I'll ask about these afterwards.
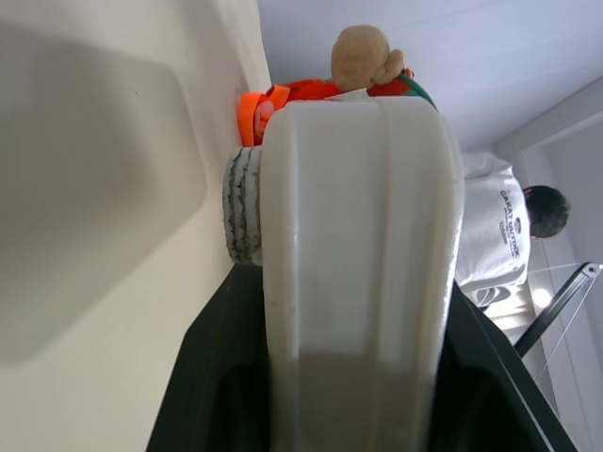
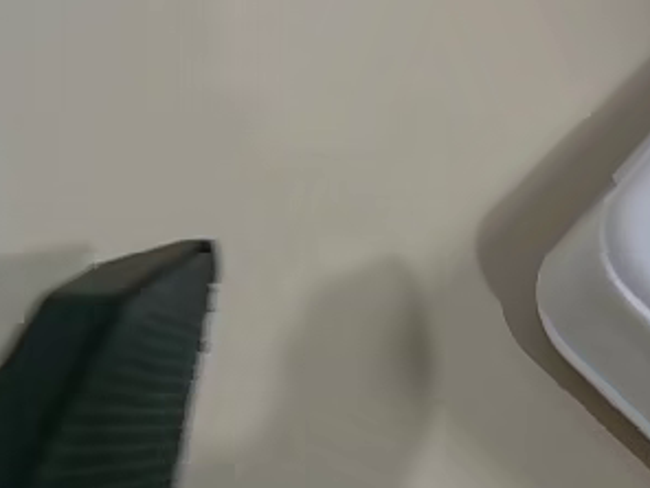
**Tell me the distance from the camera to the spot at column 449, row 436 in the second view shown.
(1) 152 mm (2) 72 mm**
(1)

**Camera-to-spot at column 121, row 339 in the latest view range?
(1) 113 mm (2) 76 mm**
(2)

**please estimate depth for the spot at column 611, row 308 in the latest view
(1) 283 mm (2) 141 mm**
(2)

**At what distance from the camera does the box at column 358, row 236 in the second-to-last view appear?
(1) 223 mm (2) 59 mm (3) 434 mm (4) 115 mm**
(2)

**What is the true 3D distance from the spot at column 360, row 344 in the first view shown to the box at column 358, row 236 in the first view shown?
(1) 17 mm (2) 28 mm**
(1)

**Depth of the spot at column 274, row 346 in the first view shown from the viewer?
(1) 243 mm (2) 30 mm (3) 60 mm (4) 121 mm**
(3)

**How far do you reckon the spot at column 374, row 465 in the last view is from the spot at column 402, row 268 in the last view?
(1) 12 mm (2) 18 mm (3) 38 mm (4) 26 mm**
(3)

